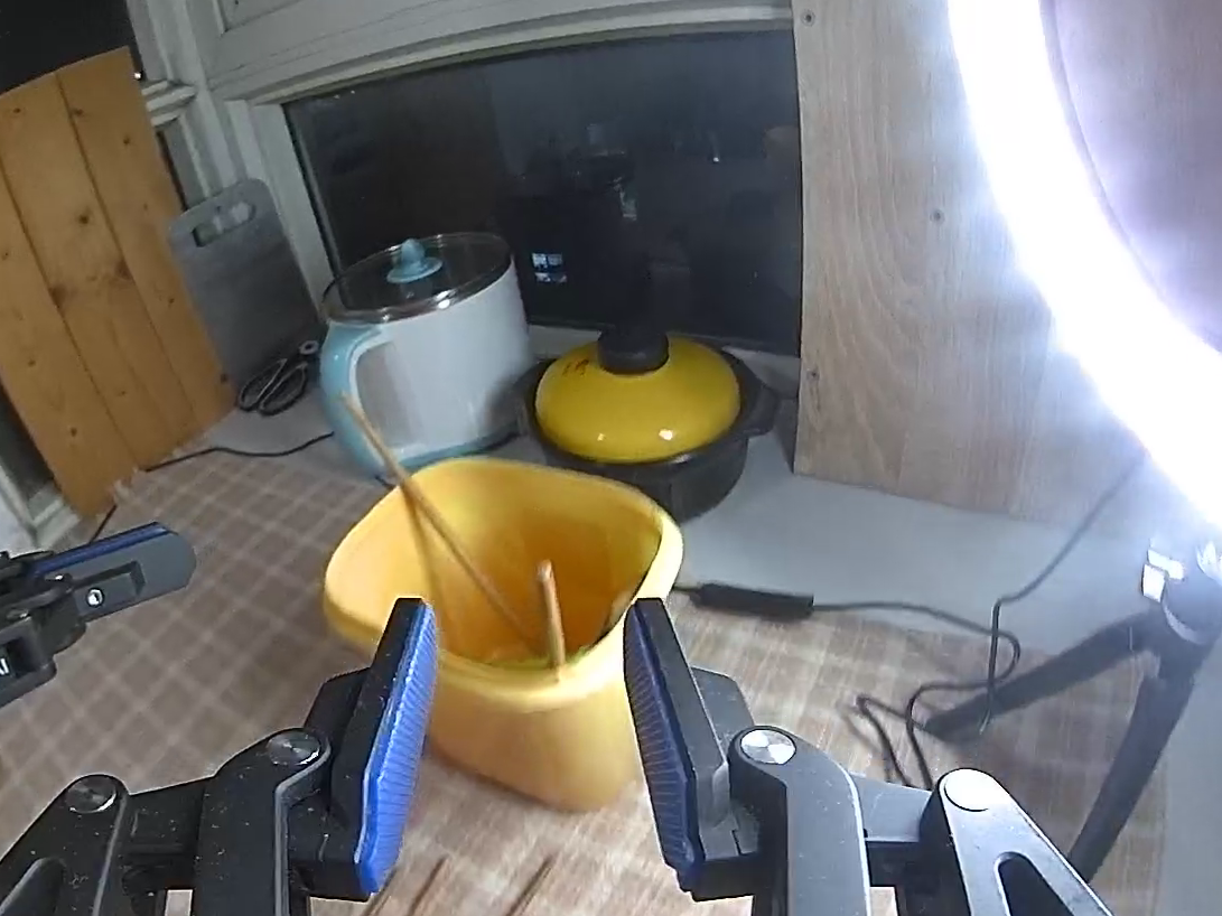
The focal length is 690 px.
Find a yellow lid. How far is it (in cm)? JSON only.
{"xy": [621, 400], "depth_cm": 44.8}
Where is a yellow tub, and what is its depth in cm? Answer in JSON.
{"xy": [546, 734], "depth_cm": 25.6}
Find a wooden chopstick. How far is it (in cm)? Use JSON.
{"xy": [421, 506], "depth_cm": 33.5}
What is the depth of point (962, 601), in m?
0.366
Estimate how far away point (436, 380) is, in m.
0.542
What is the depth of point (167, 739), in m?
0.389
